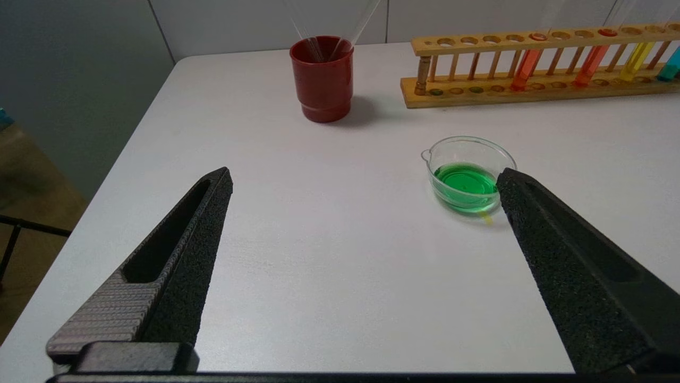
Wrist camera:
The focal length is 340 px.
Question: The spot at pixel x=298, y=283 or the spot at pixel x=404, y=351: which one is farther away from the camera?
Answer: the spot at pixel x=298, y=283

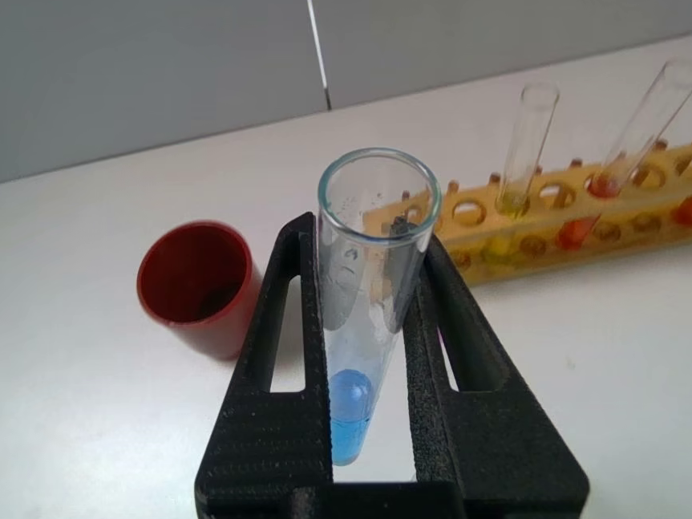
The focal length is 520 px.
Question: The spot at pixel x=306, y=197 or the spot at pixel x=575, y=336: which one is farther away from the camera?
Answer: the spot at pixel x=306, y=197

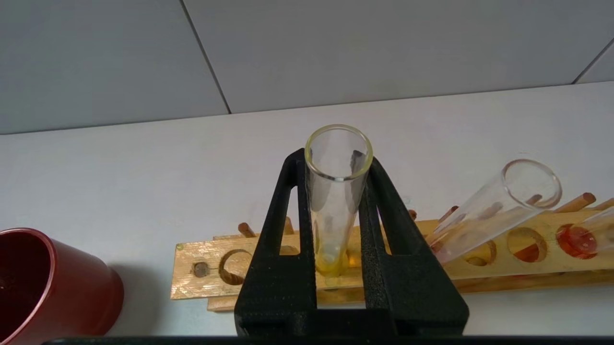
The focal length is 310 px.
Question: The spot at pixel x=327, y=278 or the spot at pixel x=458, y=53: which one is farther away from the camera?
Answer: the spot at pixel x=458, y=53

